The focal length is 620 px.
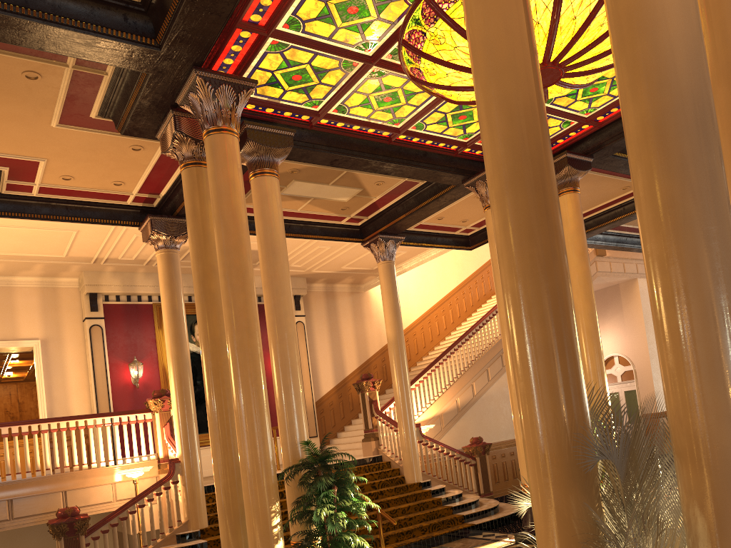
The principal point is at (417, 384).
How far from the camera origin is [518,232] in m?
3.07

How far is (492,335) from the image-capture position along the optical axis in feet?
51.8

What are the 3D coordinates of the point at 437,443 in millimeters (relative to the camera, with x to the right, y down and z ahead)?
(500, 1207, 12706)

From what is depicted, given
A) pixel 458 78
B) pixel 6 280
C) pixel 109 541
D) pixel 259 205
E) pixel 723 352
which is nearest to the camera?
pixel 723 352

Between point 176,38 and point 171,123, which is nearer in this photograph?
point 176,38

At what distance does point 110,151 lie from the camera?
8.17 metres

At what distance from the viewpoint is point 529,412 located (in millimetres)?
3067

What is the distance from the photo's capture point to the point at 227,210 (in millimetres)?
6310

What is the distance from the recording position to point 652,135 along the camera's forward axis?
2.45m

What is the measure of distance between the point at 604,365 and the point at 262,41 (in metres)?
6.46

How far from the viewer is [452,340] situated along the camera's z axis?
19197 mm

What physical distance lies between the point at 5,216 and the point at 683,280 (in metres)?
9.87

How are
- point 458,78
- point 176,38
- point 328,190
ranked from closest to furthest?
point 176,38 → point 458,78 → point 328,190

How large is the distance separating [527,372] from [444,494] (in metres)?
9.35

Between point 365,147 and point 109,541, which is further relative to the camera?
point 109,541

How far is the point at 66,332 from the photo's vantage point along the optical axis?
1351 centimetres

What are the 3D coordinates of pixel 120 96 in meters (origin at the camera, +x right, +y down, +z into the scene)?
(-3.28, -3.17, 6.83)

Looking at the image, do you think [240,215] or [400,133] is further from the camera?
[400,133]

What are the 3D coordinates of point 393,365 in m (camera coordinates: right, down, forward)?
(-0.42, -0.37, 12.34)

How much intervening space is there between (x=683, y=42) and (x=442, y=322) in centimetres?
1744

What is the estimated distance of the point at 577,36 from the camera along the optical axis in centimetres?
611

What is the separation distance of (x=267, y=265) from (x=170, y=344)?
3.22m

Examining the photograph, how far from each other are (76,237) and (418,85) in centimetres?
739
